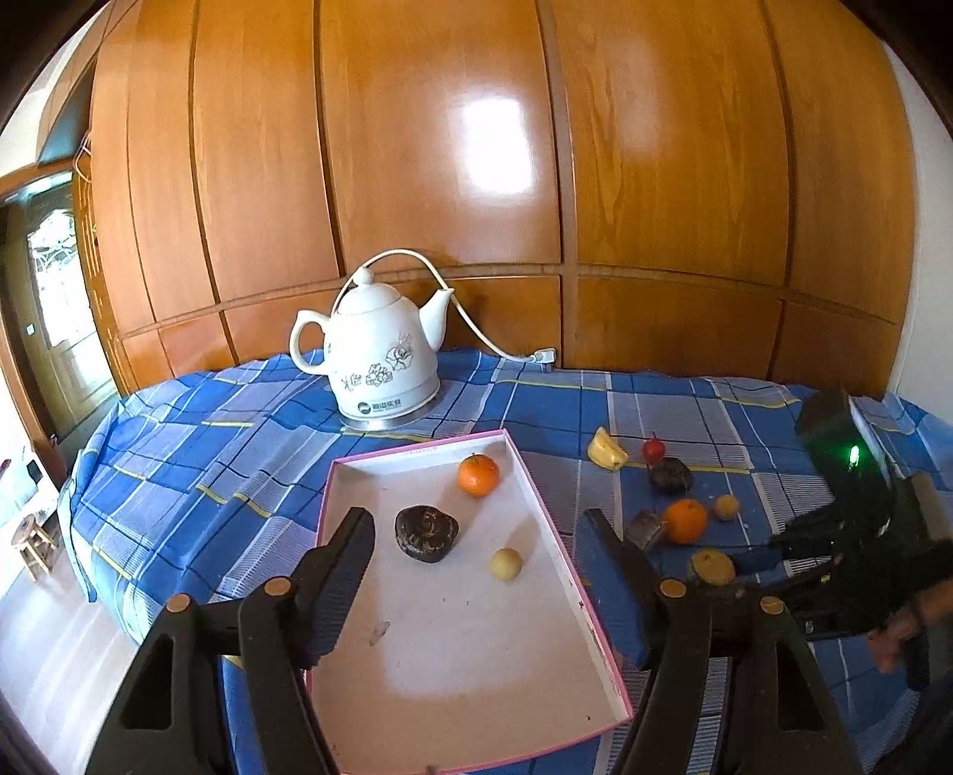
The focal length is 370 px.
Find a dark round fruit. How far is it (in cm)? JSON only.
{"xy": [424, 531], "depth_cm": 27.6}
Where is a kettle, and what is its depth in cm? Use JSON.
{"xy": [382, 346], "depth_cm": 41.5}
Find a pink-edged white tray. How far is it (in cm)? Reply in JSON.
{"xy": [481, 671], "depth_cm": 19.8}
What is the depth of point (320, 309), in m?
0.636
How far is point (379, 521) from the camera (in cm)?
32.2
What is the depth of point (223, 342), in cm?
73.8
